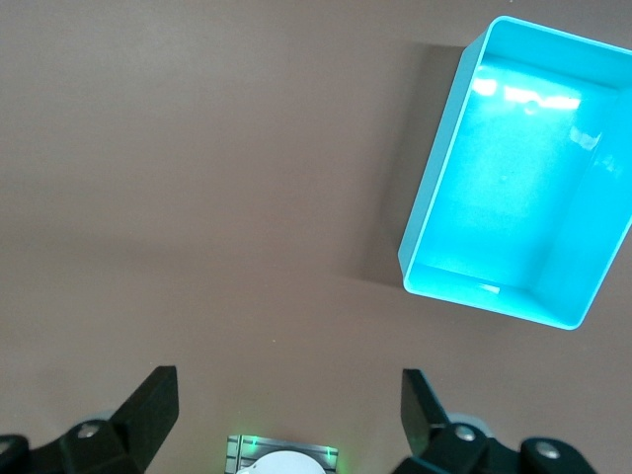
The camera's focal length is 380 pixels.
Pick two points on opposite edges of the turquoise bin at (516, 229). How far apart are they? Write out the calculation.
Actual size ~ 32.5 cm
Opposite edges: (494, 310), (571, 35)
Size in pixels = sqrt((571 - 494)**2 + (310 - 35)**2) = 286 px
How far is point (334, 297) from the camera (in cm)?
59.3
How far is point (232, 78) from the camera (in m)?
0.507
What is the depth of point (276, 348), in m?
0.618
